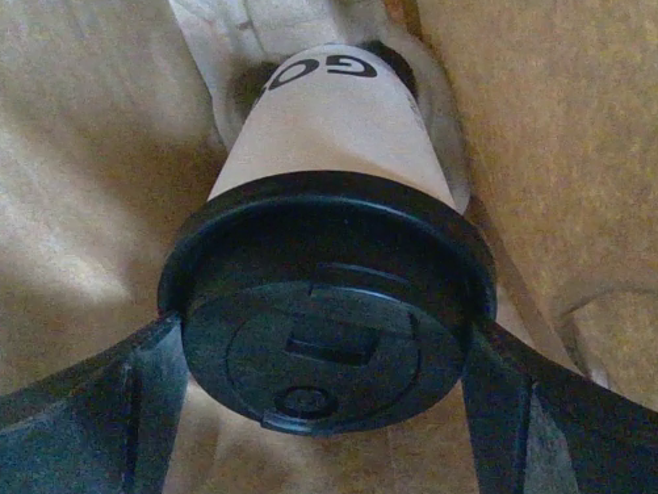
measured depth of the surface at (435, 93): 23.5 centimetres.
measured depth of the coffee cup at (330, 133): 15.0 centimetres.
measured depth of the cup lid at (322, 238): 12.4 centimetres.
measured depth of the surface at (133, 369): 10.8 centimetres.
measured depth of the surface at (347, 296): 11.9 centimetres.
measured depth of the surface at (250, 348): 13.4 centimetres.
